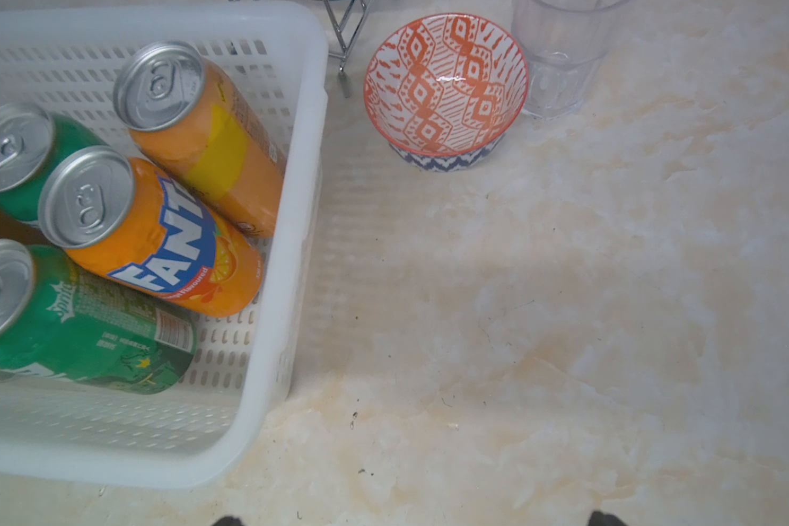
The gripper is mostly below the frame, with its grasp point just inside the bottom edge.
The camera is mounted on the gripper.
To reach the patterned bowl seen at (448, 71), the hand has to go right.
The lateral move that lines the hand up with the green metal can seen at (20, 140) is 21.6 cm left.
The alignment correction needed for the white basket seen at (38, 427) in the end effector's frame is 20.0 cm left and 4.4 cm down.
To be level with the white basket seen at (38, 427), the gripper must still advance 7.7 cm.
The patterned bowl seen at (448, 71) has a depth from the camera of 29.0 cm.
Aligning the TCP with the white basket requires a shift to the left.
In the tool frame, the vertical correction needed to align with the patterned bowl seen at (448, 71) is 12.3 cm up.
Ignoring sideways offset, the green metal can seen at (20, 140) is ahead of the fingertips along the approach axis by 14.5 cm.
